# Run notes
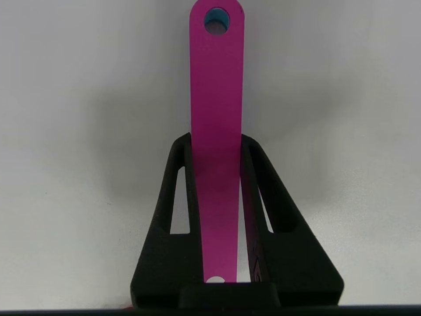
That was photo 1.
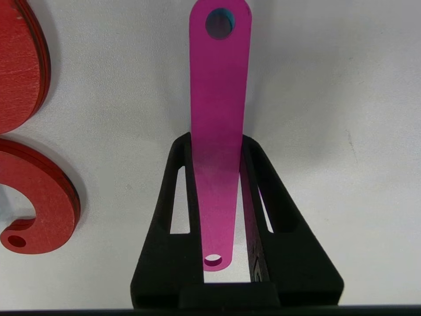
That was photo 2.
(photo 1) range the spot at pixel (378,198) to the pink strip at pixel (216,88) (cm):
9.5
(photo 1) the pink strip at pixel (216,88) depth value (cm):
10.1
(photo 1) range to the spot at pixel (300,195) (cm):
13.6
